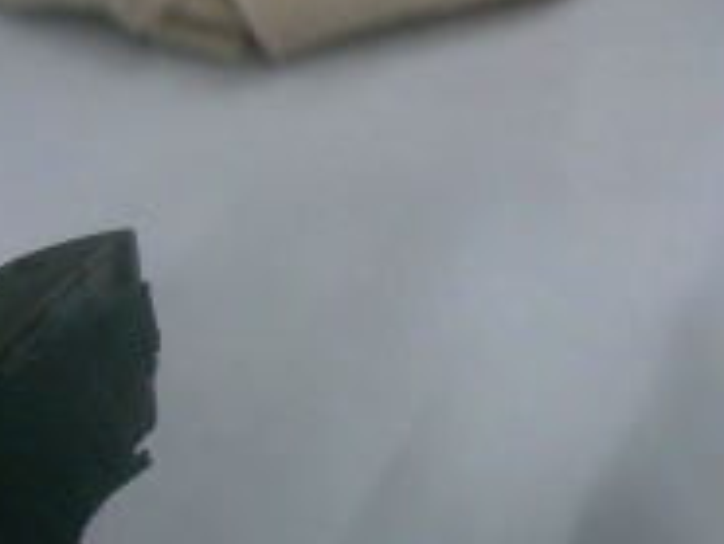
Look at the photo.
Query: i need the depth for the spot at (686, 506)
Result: 5.6in
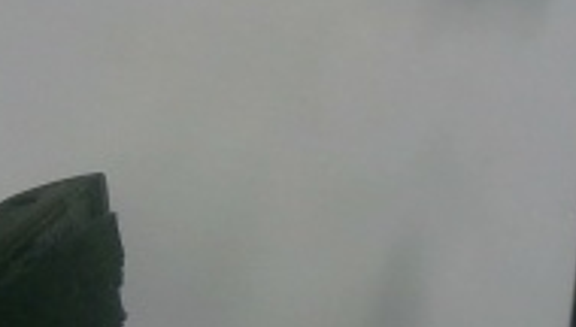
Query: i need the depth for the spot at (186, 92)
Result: 11.4in
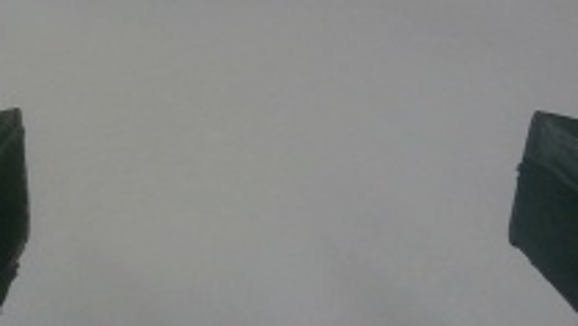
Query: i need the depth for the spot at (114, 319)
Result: 7.9in
